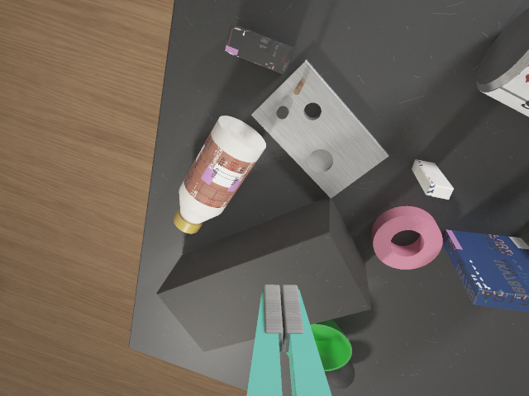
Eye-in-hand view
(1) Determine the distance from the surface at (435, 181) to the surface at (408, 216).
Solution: 6 centimeters
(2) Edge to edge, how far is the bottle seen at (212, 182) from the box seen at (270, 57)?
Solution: 5 centimeters
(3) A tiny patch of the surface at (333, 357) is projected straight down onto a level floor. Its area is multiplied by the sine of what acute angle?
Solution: 27°
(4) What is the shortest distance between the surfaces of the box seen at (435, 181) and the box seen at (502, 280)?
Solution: 7 centimeters
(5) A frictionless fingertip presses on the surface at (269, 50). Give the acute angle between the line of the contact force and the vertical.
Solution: 0°
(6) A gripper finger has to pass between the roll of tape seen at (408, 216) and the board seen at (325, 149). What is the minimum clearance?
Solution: 5 centimeters
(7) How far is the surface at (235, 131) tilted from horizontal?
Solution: 90°
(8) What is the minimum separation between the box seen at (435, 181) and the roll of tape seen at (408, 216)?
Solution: 4 centimeters
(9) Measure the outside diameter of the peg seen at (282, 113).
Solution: 1 centimeter
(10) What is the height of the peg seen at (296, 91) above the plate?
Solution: 6 centimeters
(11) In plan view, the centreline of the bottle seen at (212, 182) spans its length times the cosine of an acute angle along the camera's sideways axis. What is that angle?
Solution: 58°
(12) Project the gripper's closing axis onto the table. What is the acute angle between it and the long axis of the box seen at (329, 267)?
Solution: 31°
